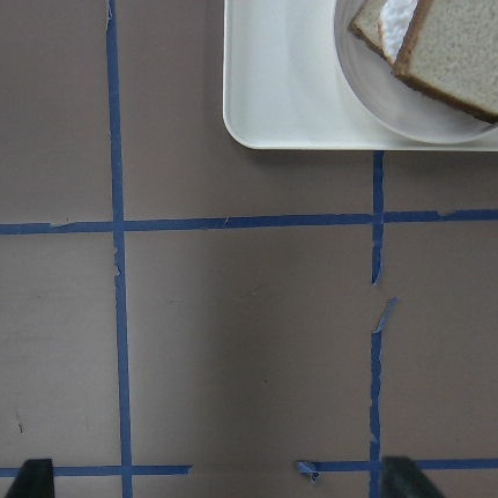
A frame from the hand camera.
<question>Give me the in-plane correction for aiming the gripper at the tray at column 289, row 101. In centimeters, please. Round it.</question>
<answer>9 cm right, 18 cm up</answer>
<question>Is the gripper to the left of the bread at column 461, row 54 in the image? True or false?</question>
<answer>True</answer>
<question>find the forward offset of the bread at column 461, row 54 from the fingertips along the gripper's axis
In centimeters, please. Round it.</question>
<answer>30 cm</answer>
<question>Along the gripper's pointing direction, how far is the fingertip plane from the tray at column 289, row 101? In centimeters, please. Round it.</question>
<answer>35 cm</answer>
